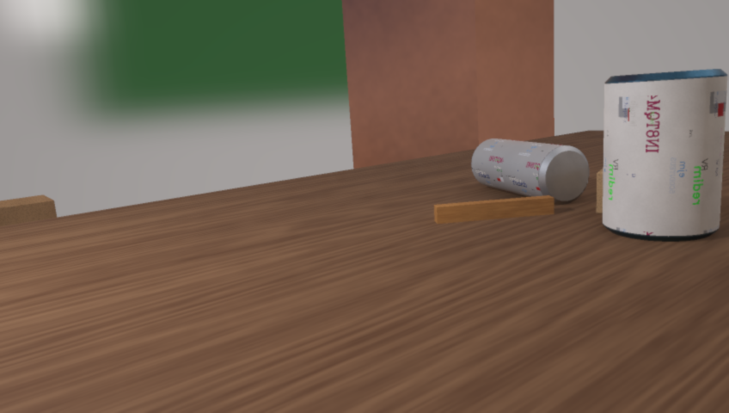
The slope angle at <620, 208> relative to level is 90°.
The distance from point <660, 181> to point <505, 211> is 0.131 meters.
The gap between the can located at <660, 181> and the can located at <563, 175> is 0.070 meters.
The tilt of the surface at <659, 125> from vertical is 0°.
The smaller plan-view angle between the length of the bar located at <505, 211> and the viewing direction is 86°.
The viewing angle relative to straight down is 79°.
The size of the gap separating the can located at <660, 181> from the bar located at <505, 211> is 0.051 meters.
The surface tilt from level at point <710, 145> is 90°.
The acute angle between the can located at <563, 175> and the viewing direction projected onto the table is 16°.
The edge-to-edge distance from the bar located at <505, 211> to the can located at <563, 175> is 0.015 meters.
